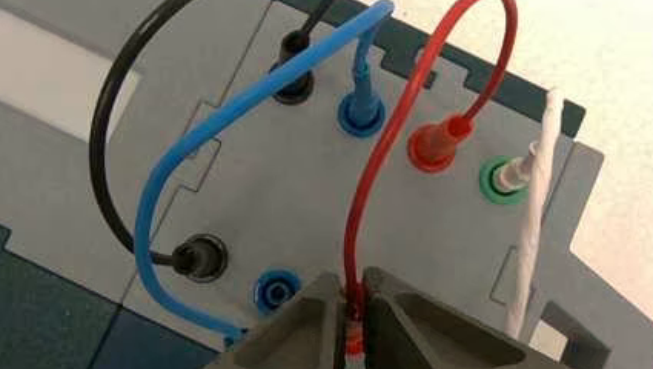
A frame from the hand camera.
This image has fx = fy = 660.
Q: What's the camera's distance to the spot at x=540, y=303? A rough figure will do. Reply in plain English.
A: The distance between the lens and the spot at x=540, y=303 is 19 cm.
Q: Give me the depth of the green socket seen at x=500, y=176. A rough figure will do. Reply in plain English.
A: The green socket seen at x=500, y=176 lies at roughly 18 cm from the camera.
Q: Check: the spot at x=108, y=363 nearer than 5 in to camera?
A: No
